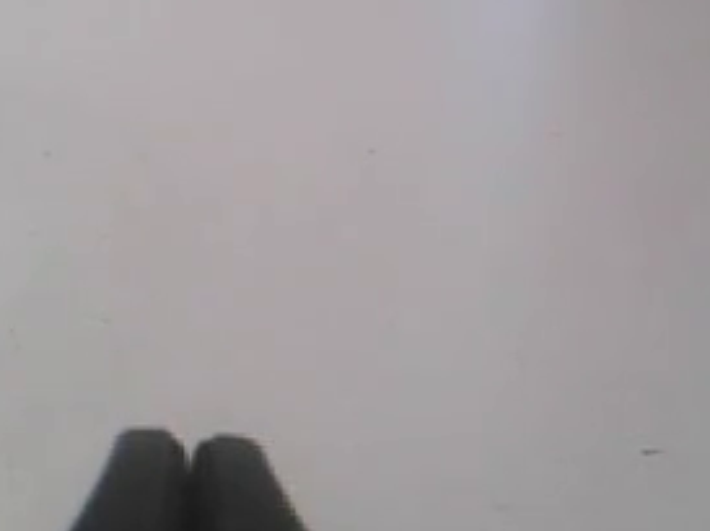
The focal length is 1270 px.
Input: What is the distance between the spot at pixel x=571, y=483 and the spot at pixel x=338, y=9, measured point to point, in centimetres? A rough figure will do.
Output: My estimate is 25 centimetres.
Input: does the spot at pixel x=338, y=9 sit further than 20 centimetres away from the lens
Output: yep
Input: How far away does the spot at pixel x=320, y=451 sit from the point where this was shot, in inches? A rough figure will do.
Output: I'd say 13 inches.
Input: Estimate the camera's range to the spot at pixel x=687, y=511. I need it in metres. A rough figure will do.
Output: About 0.32 metres from the camera.
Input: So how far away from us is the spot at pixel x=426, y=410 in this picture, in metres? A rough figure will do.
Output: Maybe 0.34 metres.
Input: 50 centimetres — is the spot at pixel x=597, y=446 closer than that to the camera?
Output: yep
